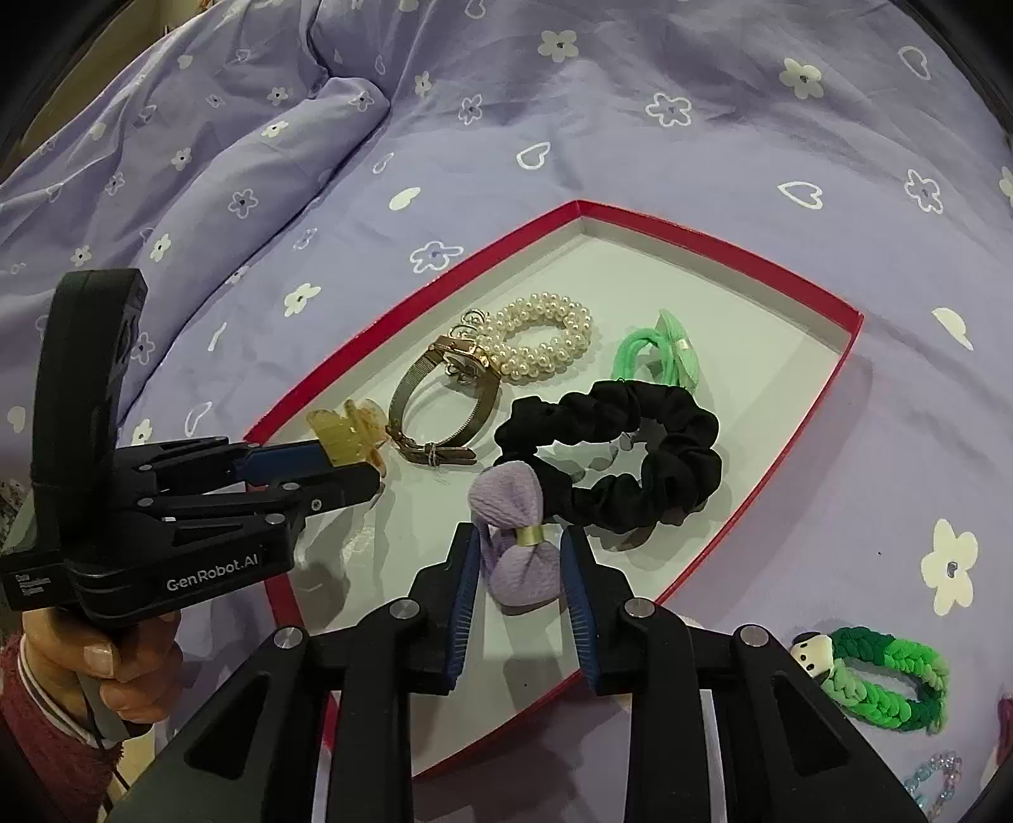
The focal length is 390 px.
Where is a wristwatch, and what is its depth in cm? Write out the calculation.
Position in the image: (466, 358)
Opposite edges: (422, 464), (464, 339)
Span in pixels = √((464 - 422)² + (464 - 339)²) = 132 px
Physical span ≈ 6.3 cm
Distance from the camera = focal length × physical span / span in pixels = 390 × 6.3 / 132 = 18.6 cm
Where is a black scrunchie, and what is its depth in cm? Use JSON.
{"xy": [680, 475], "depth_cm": 12.3}
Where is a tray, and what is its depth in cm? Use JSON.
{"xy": [772, 338], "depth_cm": 16.4}
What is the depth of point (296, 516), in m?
0.12
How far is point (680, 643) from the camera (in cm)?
6.5
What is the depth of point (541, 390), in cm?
18.7
